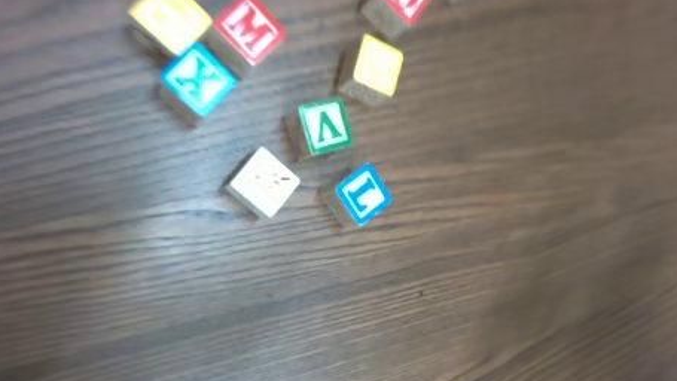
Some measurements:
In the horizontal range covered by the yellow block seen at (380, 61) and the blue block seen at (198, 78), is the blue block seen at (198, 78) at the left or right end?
left
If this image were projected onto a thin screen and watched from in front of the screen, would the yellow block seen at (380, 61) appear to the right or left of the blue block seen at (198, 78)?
right
